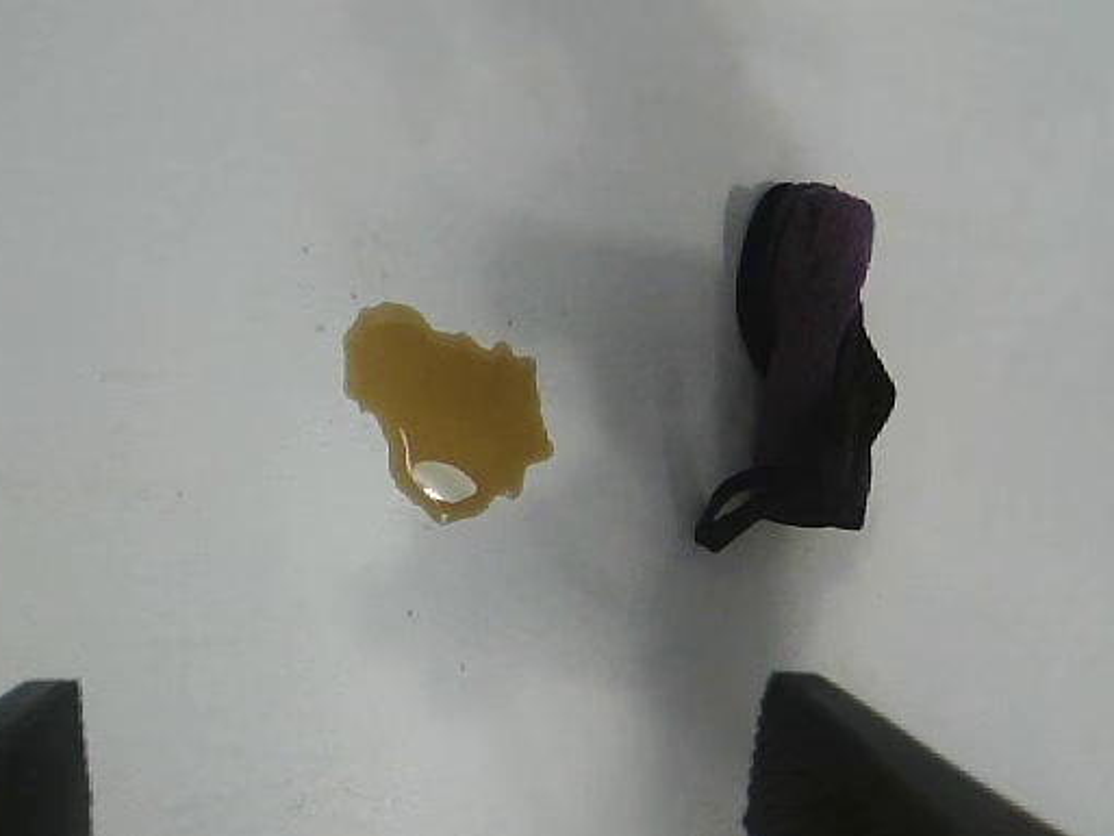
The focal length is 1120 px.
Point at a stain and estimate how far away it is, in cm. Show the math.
Position in the image: (454, 402)
Opposite edges: (401, 305), (506, 496)
Span in the image = √((506 − 401)² + (496 − 305)²) = 218 px
True span ≈ 6.5 cm
Depth = focal length × true span ÷ span in the image = 1120 × 6.5 ÷ 218 = 33.4 cm
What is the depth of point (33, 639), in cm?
26.9
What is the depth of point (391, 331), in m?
0.311
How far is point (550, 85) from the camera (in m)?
0.333
